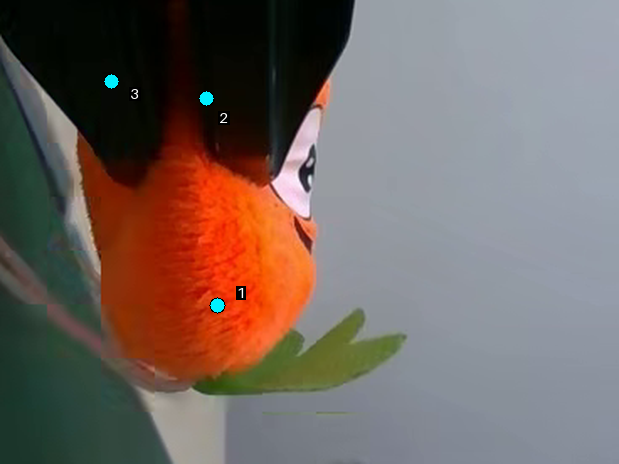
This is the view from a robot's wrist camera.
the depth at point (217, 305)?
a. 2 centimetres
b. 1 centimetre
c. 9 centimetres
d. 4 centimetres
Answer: c. 9 centimetres
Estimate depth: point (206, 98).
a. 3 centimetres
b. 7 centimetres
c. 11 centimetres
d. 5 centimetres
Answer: b. 7 centimetres
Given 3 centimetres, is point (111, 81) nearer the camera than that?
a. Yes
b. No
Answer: b. No
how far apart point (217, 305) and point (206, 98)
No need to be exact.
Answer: 3 centimetres
